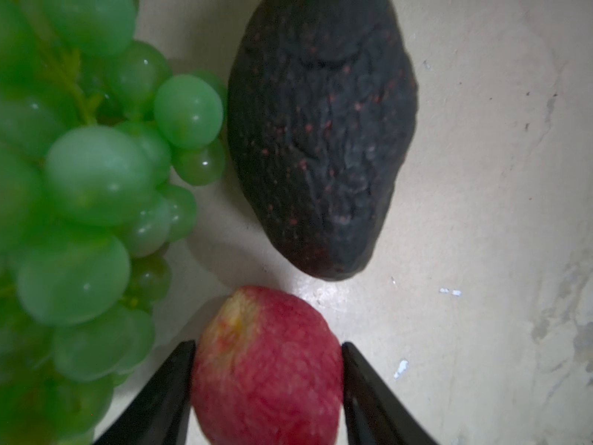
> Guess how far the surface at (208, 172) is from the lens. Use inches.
Looks like 3.2 in.
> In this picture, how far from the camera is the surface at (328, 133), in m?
About 0.062 m.
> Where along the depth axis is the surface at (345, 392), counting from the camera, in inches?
Roughly 3.6 in from the viewpoint.
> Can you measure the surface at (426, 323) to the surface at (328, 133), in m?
Roughly 0.134 m in a straight line.
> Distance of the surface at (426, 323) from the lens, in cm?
I'd say 15.3 cm.
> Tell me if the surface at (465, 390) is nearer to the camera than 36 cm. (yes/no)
Yes
